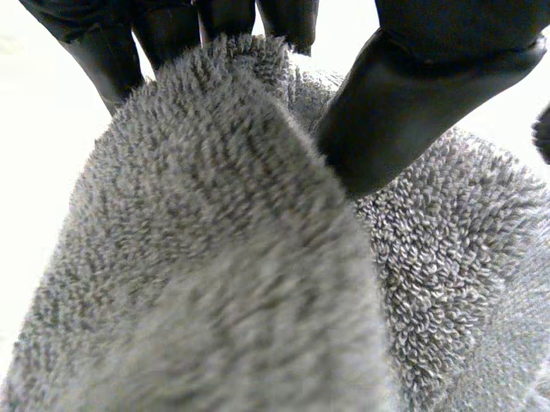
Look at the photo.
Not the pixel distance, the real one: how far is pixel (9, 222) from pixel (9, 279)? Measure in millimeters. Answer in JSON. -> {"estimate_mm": 78}
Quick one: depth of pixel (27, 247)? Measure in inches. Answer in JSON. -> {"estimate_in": 18.3}
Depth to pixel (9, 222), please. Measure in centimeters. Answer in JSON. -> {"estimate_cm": 45.4}
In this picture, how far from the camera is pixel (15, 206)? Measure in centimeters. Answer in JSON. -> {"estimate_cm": 45.7}
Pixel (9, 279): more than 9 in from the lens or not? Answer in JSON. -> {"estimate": true}
